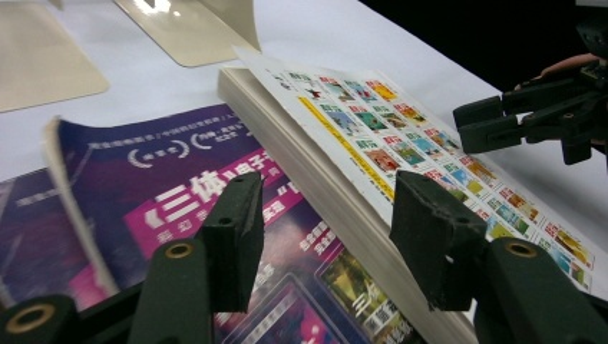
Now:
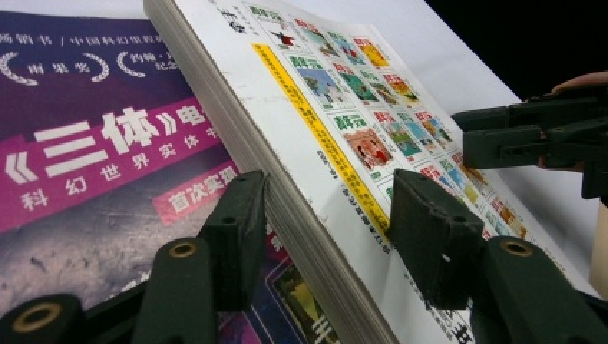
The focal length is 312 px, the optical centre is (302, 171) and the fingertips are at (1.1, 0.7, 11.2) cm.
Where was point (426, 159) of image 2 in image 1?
[429, 166]
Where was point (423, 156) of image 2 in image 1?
[427, 164]
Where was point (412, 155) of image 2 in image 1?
[416, 164]
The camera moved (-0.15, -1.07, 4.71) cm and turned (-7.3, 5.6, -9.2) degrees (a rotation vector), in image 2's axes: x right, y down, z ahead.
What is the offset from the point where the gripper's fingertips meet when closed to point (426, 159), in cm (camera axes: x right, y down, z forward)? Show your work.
Same point in image 1: (429, 166)
Lens distortion: small
Corrected for the turn = (429, 166) rotated by (7.3, -5.6, 9.2) degrees = (398, 144)
Shift in x = 398 - 426 = -28 px
Pixels from centre = 398 - 302 = 96 px
Depth = (focal length * move right - pixels from centre * move ahead) / shift = (312 * (-0.15) - 96 * 4.71) / (-28) = (-46.8 - 452.16) / (-28) = -498.96 / (-28) = 17.8 cm
Right of the camera = (x - centre x) * depth / focal length = (426 - 302) * 17.8 / 312 = 7.1 cm
Down from the camera = (y - centre y) * depth / focal length = (159 - 171) * 17.8 / 312 = -0.7 cm
Offset = (right, down, depth) - fingertips = (7.1, -0.7, 17.8) - (1.1, 0.7, 11.2) = (6.0, -1.4, 6.6) cm
Between the fingers? no
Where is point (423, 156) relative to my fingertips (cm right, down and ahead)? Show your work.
Same point in image 1: (427, 164)
Lens distortion: small
Corrected for the turn = (427, 164) rotated by (7.3, -5.6, 9.2) degrees = (396, 142)
Shift in x = 396 - 423 = -27 px
Pixels from centre = 396 - 302 = 94 px
Depth = (focal length * move right - pixels from centre * move ahead) / shift = (312 * (-0.15) - 94 * 4.71) / (-27) = (-46.8 - 442.74) / (-27) = -489.54 / (-27) = 18.1 cm
Right of the camera = (x - centre x) * depth / focal length = (423 - 302) * 18.1 / 312 = 7.0 cm
Down from the camera = (y - centre y) * depth / focal length = (156 - 171) * 18.1 / 312 = -0.9 cm
Offset = (right, down, depth) - fingertips = (7.0, -0.9, 18.1) - (1.1, 0.7, 11.2) = (5.9, -1.6, 6.9) cm
Between the fingers? no
